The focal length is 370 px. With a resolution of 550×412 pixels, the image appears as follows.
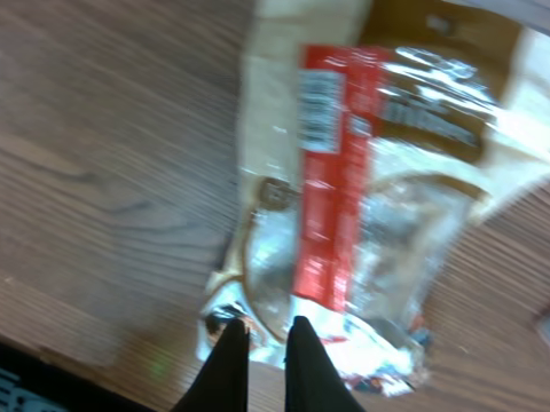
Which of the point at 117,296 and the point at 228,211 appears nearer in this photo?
the point at 228,211

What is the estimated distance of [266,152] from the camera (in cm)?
18.6

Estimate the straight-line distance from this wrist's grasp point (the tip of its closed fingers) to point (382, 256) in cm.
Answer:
9.9

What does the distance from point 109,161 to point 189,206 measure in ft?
0.178

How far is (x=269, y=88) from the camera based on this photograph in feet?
0.580

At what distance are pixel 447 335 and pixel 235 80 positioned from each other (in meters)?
0.206

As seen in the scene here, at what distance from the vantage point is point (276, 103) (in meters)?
0.176

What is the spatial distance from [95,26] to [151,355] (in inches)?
9.36

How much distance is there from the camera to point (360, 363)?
0.668ft

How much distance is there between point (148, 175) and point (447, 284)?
0.624ft

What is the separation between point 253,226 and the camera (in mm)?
197

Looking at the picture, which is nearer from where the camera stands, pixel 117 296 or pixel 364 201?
pixel 364 201

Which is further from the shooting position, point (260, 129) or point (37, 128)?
point (37, 128)

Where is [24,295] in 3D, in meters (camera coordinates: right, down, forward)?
(-0.196, 0.070, 0.282)

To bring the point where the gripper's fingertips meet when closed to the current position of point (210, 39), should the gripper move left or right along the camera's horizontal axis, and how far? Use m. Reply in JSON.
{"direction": "left", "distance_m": 0.027}

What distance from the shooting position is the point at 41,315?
29.0 centimetres

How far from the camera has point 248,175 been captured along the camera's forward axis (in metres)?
0.194

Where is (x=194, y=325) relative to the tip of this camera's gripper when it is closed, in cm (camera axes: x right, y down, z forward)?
(-5.5, 5.4, 17.6)

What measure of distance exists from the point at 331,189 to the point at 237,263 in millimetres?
73

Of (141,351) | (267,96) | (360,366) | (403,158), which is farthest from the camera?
(141,351)

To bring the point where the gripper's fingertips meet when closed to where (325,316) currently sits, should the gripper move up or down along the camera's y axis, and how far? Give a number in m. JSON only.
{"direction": "down", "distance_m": 0.023}

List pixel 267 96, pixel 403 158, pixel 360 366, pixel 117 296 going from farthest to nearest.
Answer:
pixel 117 296 > pixel 360 366 > pixel 267 96 > pixel 403 158

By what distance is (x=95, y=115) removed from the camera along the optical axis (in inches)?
8.06

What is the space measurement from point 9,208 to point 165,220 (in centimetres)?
11.2

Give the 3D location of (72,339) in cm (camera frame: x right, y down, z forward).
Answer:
(-16.7, 11.0, 29.8)

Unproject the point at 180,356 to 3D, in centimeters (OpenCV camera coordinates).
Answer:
(-7.5, 11.9, 29.0)

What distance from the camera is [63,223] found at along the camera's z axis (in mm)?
243
